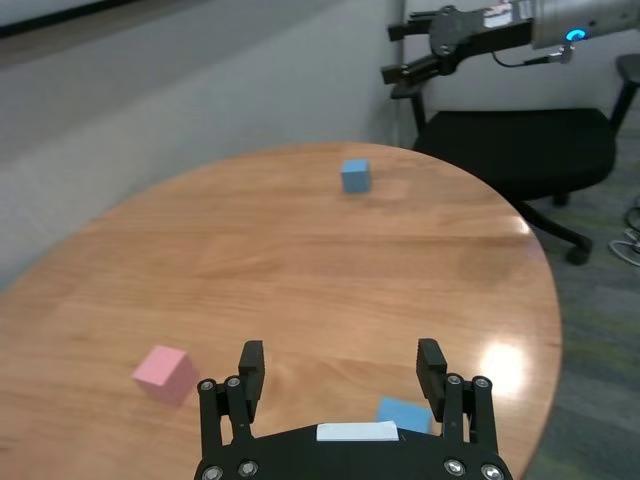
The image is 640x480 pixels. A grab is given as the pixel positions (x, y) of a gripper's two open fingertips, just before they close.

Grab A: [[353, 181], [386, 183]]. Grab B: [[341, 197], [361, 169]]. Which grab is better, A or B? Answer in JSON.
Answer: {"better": "B", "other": "finger_hits_object"}

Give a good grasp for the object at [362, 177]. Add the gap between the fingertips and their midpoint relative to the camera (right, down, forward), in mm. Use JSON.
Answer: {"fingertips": [[332, 197], [380, 169]], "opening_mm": 79, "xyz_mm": [52, -74, 482]}

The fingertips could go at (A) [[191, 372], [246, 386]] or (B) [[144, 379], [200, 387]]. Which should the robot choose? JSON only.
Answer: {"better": "B", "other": "finger_hits_object"}

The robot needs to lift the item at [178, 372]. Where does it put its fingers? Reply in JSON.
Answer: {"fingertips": [[119, 410], [221, 355]]}

